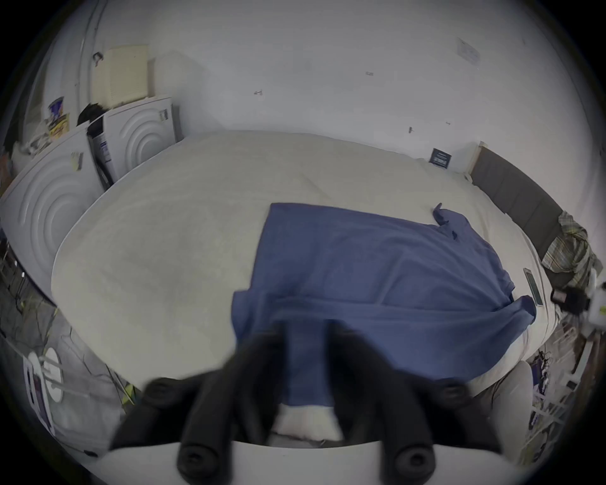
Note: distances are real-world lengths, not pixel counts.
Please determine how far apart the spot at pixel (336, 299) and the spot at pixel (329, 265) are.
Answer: 5.9 cm
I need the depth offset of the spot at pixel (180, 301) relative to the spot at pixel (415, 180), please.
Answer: -39.8 cm
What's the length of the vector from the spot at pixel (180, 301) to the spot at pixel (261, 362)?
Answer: 22.2 cm
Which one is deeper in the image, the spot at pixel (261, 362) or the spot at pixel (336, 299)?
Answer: the spot at pixel (336, 299)
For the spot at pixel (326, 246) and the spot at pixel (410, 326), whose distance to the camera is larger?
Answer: the spot at pixel (326, 246)
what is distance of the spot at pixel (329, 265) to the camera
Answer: 28.3 cm
